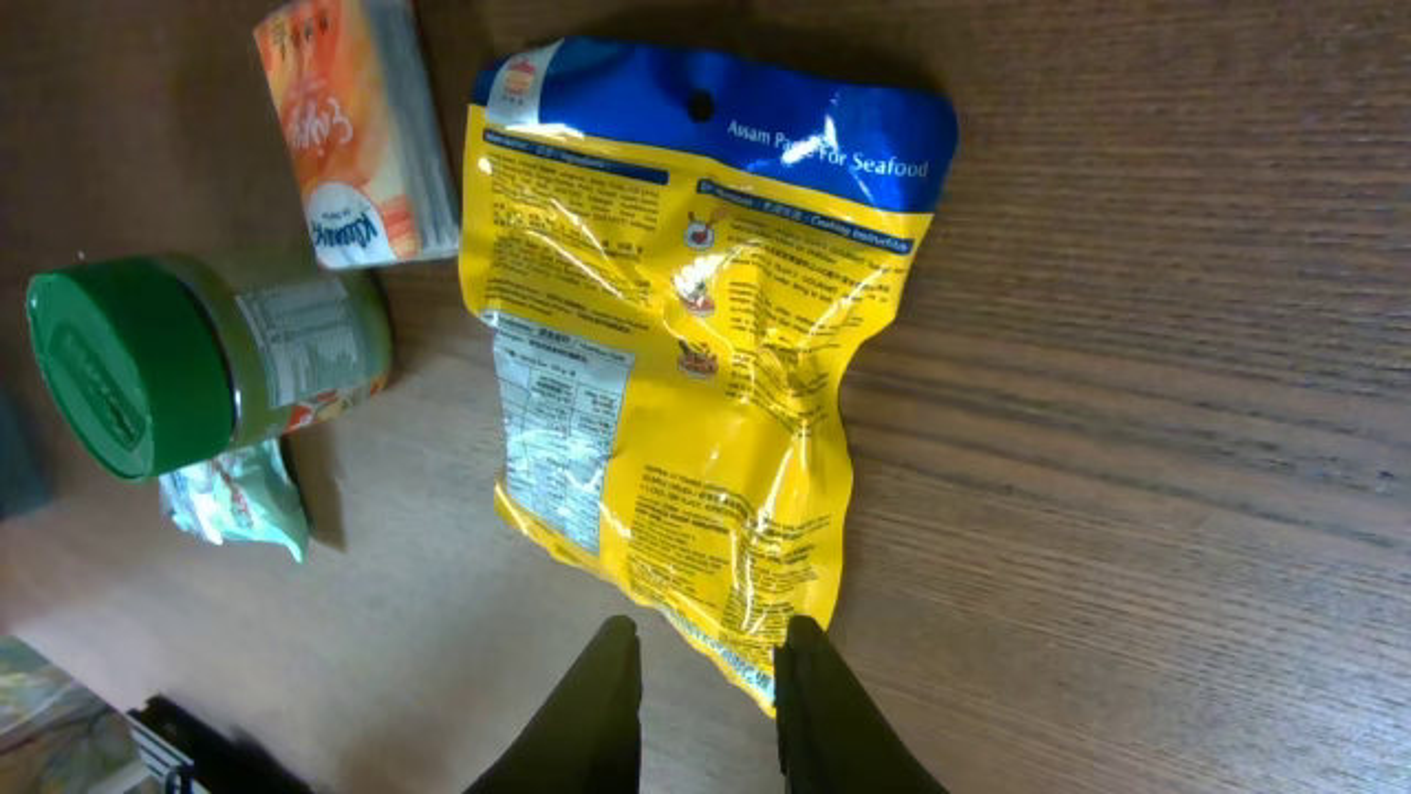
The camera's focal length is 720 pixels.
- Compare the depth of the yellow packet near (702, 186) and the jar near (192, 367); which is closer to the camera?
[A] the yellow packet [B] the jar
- [A]
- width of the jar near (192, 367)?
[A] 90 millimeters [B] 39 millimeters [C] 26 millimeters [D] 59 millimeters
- [D]
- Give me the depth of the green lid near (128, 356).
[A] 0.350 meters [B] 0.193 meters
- [B]
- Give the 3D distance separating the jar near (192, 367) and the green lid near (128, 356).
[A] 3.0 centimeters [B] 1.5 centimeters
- [B]
